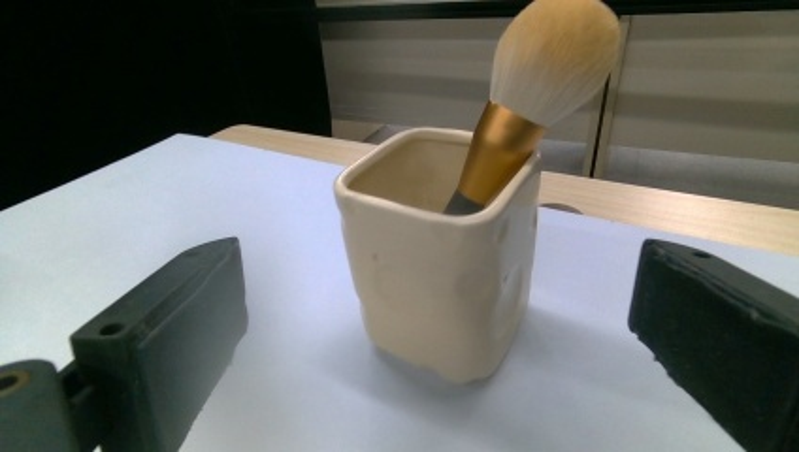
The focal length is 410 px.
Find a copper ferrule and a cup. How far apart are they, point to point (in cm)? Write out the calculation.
Copper ferrule: pixel (505, 138), depth ≈ 18.5 cm
Cup: pixel (440, 266), depth ≈ 16.9 cm
Offset across the image ≈ 6.4 cm
Depth offset = 18.5 - 16.9 = 1.6 cm
Straight-line distance = √(offset across the image² + depth offset²) = √(6.4² + 1.6²) = 6.6 cm
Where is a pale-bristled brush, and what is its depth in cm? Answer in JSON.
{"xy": [556, 53], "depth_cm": 15.9}
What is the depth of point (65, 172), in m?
1.039
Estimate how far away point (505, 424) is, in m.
0.198
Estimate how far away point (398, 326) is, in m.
0.209
